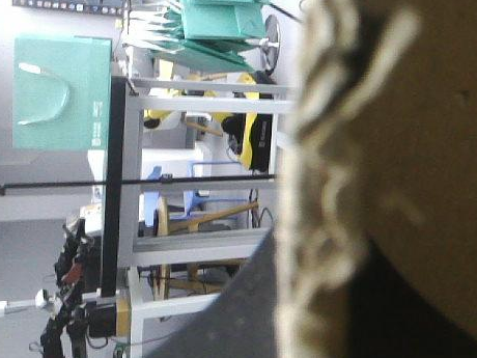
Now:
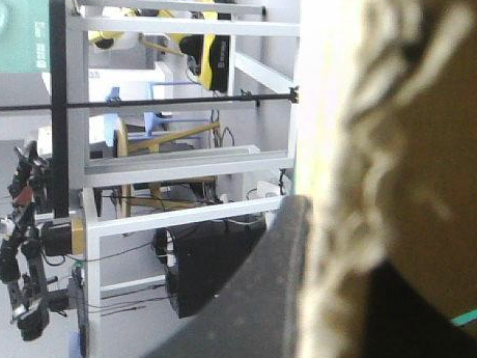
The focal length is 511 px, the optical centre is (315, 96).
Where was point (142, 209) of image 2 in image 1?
[179, 292]
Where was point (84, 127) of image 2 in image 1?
[135, 203]
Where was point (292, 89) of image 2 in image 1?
hidden
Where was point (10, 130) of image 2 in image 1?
[53, 209]
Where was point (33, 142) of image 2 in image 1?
[82, 220]
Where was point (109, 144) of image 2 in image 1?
[148, 224]
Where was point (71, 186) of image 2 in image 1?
[119, 264]
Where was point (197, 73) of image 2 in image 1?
[238, 152]
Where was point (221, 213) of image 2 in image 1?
hidden
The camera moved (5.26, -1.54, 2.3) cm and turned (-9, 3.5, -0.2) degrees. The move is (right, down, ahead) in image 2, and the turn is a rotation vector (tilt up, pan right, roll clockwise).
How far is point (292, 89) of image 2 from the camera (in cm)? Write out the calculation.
Same point in image 1: hidden, so can't triangulate
Depth ≈ 197.9 cm
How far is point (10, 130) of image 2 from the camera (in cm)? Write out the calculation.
Same point in image 1: (53, 209)
Lens distortion: too large to triangulate
Depth ≈ 479.0 cm
